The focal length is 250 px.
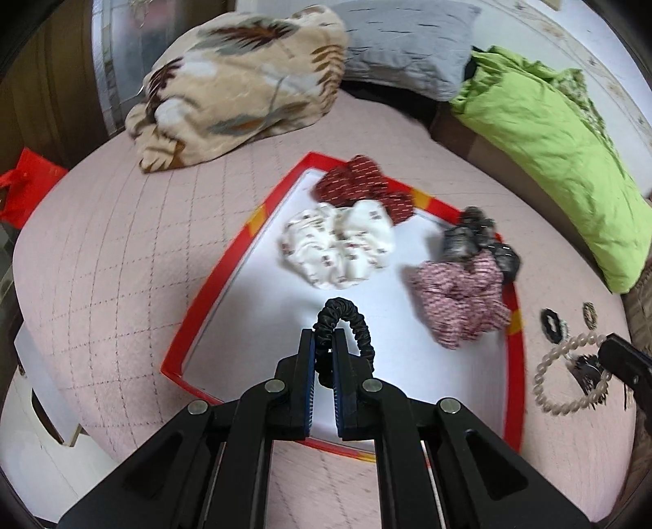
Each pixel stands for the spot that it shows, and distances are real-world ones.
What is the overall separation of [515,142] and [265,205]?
0.497 metres

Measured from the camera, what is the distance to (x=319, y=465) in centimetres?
12.4

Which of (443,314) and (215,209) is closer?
(443,314)

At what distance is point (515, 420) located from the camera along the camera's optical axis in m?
0.135

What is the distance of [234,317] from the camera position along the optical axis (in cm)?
16.6

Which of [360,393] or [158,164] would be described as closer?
[360,393]

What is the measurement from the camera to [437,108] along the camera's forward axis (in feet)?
1.577

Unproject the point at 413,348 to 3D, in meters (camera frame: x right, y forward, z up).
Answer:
(0.068, 0.178, -0.058)

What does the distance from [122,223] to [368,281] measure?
10.06 inches

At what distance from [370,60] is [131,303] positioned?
59.3 centimetres

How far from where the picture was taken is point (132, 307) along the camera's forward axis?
0.512 ft

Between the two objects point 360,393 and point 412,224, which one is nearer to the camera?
point 360,393

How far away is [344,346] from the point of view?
0.103m

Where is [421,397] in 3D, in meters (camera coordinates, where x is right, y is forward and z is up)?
(0.071, 0.156, -0.091)

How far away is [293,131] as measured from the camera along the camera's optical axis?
355mm

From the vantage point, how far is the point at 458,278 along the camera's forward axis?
18.3 centimetres

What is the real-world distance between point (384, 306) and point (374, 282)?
0.023m
